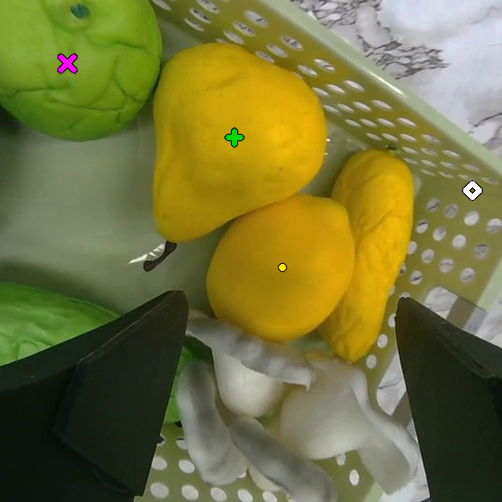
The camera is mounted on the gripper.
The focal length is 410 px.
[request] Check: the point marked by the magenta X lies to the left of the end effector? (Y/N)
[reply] Y
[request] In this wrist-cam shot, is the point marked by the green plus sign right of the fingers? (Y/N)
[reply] N
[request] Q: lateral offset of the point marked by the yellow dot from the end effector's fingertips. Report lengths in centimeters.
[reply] left: 0.3 cm
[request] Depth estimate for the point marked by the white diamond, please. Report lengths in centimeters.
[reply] 22.8 cm
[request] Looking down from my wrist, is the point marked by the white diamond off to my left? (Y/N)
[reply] N
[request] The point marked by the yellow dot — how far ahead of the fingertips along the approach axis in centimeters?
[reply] 3.0 cm
